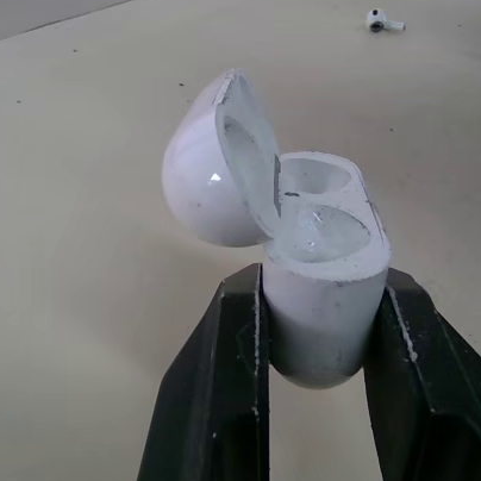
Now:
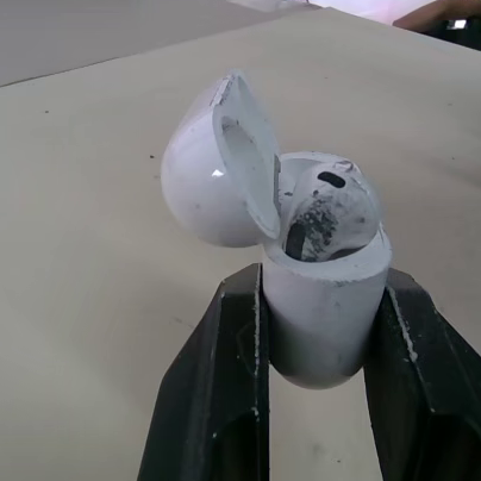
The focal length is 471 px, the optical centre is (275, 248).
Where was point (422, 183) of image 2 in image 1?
[435, 100]
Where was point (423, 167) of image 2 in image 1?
[435, 86]
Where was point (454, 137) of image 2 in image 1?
[461, 57]
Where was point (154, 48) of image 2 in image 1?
out of view
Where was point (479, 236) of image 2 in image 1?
out of view
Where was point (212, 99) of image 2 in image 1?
on the gripper
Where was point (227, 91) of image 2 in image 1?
on the gripper
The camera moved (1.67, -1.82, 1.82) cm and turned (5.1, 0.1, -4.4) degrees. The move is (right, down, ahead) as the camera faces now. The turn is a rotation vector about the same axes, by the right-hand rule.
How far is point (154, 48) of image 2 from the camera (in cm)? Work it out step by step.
In image 1: out of view, so can't triangulate
Depth ≈ 36.6 cm
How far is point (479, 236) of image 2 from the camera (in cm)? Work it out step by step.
In image 1: out of view, so can't triangulate
Depth ≈ 22.1 cm
